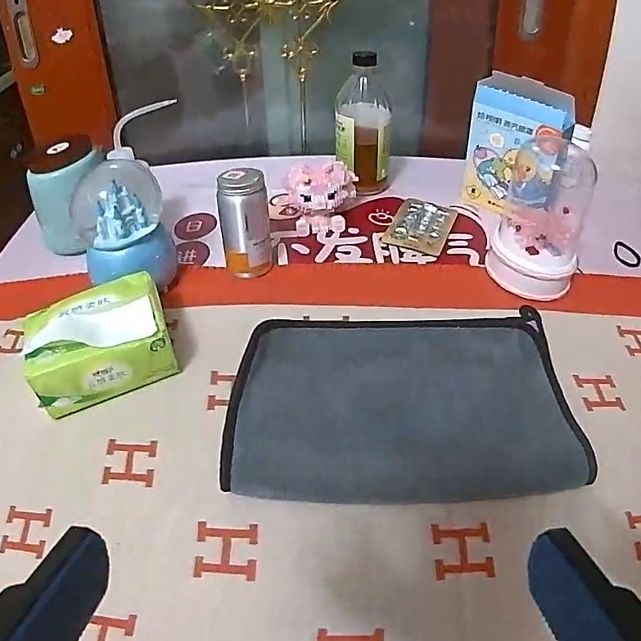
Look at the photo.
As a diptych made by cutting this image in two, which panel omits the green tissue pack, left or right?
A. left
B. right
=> B.
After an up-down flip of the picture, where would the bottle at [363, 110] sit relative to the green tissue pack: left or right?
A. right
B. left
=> A.
